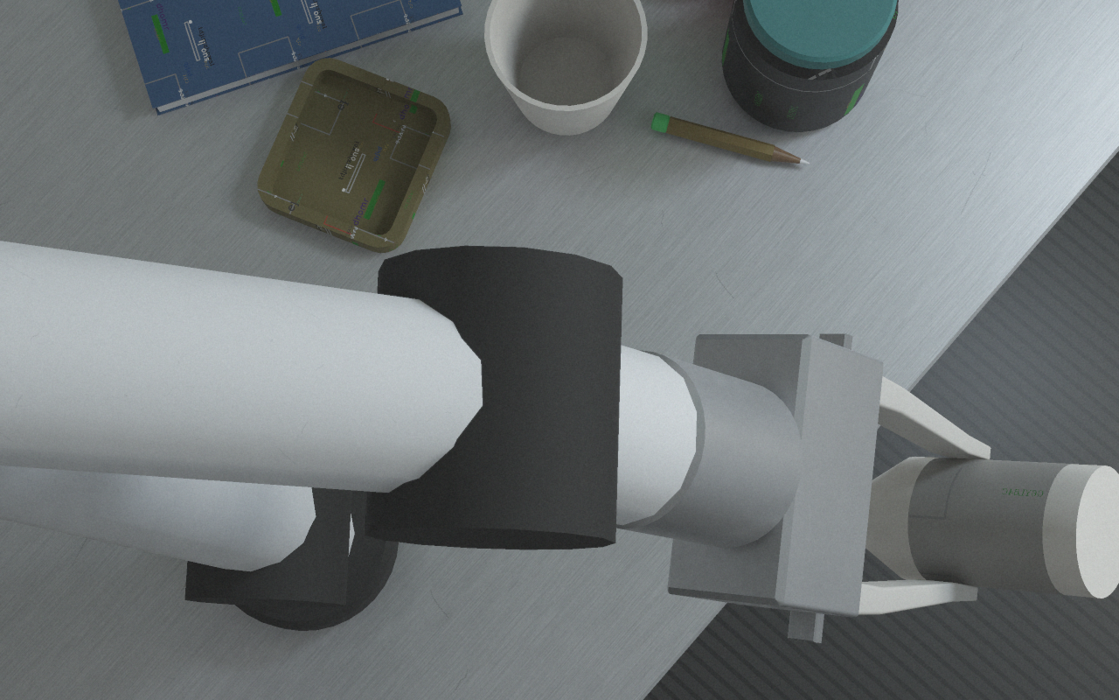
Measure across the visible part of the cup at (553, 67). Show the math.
Real size ≈ 8.0 cm
Opposite edges: (493, 67), (638, 67)
Apparent size = 638 − 493 = 145 px
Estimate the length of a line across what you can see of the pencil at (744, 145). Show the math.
Real size ≈ 9.5 cm
Opposite edges: (652, 120), (809, 163)
Apparent size = √((809 − 652)² + (163 − 120)²) = 163 px
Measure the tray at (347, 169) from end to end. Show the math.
Real size ≈ 9.8 cm
Opposite edges: (321, 231), (386, 79)
Apparent size = √((386 − 321)² + (231 − 79)²) = 165 px
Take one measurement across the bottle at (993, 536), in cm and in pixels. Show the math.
Real size ≈ 5.6 cm
Opposite edges: (990, 587), (998, 460)
Apparent size = √((998 − 990)² + (587 − 460)²) = 127 px
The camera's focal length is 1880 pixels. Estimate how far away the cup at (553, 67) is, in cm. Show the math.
Depth = focal length × real size / apparent size = 1880 × 8.0 / 145 = 103.7 cm
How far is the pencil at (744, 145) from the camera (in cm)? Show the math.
Depth = focal length × real size / apparent size = 1880 × 9.5 / 163 = 109.6 cm
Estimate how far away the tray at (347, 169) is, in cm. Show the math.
Depth = focal length × real size / apparent size = 1880 × 9.8 / 165 = 111.7 cm
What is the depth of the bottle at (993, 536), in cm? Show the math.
Depth = focal length × real size / apparent size = 1880 × 5.6 / 127 = 82.9 cm
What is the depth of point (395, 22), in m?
1.100
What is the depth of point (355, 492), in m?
1.029
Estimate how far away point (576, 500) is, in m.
0.567
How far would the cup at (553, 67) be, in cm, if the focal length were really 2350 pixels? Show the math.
Depth = focal length × real size / apparent size = 2350 × 8.0 / 145 = 129.7 cm
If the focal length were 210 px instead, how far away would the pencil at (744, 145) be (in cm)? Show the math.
Depth = focal length × real size / apparent size = 210 × 9.5 / 163 = 12.2 cm
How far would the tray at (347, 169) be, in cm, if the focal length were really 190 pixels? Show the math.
Depth = focal length × real size / apparent size = 190 × 9.8 / 165 = 11.3 cm
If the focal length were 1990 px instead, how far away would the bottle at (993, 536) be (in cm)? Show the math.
Depth = focal length × real size / apparent size = 1990 × 5.6 / 127 = 87.7 cm
